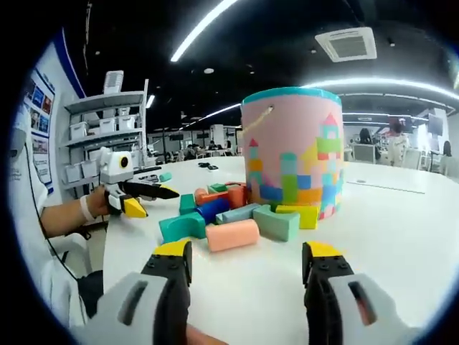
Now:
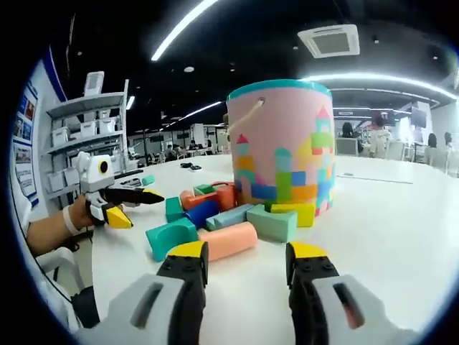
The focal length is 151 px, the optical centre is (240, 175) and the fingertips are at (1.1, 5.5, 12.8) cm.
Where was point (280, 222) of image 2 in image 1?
[281, 222]
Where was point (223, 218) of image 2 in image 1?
[231, 214]
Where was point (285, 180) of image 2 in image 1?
[291, 183]
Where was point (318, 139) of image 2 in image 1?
[324, 145]
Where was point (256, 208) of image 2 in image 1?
[262, 207]
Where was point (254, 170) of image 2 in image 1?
[263, 172]
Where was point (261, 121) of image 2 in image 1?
[270, 126]
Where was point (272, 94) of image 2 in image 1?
[280, 101]
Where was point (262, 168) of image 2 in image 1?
[270, 171]
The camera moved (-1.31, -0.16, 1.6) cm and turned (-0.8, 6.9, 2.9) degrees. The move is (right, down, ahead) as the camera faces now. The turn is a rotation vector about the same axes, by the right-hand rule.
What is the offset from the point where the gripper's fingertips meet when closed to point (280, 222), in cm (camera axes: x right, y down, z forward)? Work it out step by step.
In image 1: (281, 222)
Lens distortion: too large to triangulate
Estimated depth ≈ 16.3 cm
Right of the camera ≈ 4.5 cm
Down from the camera ≈ 5.3 cm
Offset = (right, down, depth) - fingertips = (4.5, 5.3, 16.3) - (1.1, 5.5, 12.8) = (3.4, -0.2, 3.5) cm
If I closed now, would that point be between the fingertips? no
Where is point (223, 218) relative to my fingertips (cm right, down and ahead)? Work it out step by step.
In image 1: (231, 214)
Lens distortion: small
With the camera's turn undone = (231, 214) rotated by (0.8, -6.9, -2.9) degrees = (215, 213)
Disparity in x = 215 - 223 = -8 px, too small to triangulate
Estimated depth ≈ 17.7 cm
Right of the camera = (x - centre x) × depth / focal length = (223 - 240) × 17.7 / 151 = -2.0 cm
Down from the camera = (y - centre y) × depth / focal length = (218 - 175) × 17.7 / 151 = 5.0 cm
Offset = (right, down, depth) - fingertips = (-2.0, 5.0, 17.7) - (1.1, 5.5, 12.8) = (-3.1, -0.5, 4.9) cm
If I closed now, would that point be between the fingertips? no
